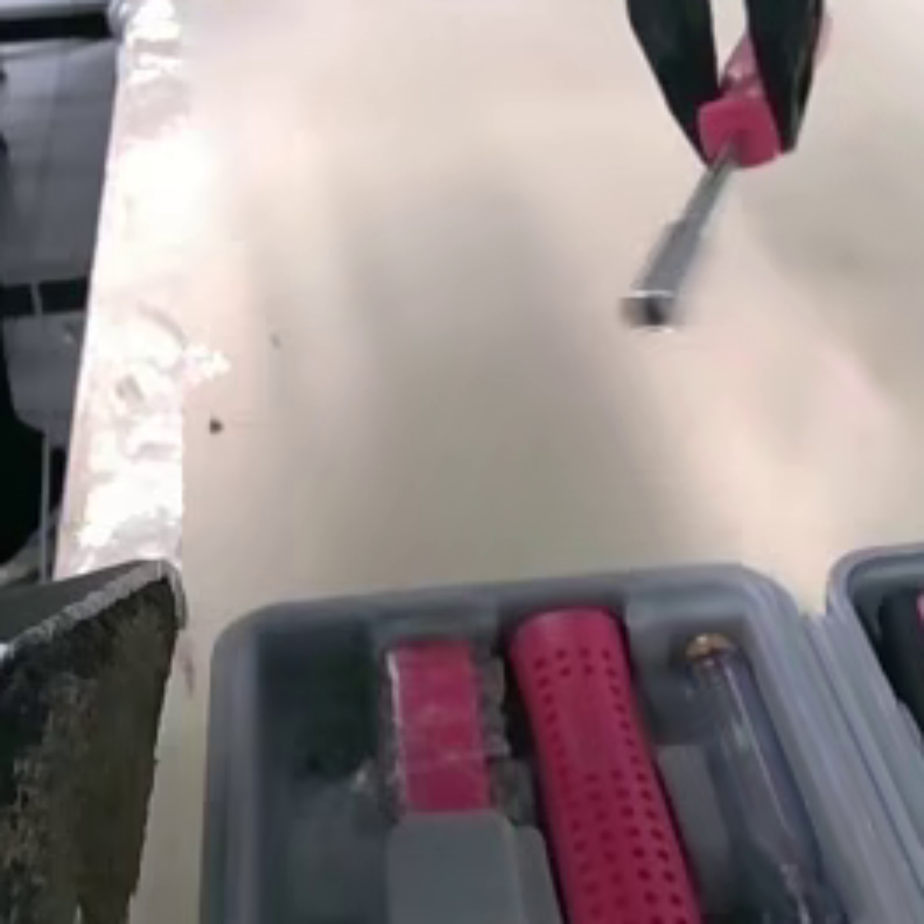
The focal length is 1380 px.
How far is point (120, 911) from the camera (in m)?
0.09
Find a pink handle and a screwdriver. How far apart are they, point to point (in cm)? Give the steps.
Pink handle: at (624, 873), depth ≈ 23.3 cm
Screwdriver: at (764, 810), depth ≈ 25.1 cm
Gap across the image ≈ 2.8 cm
Depth gap = 25.1 - 23.3 = 1.8 cm
Distance = √(gap across the image² + depth gap²) = √(2.8² + 1.8²) = 3.3 cm
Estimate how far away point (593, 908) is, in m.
0.23
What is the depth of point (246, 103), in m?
0.54
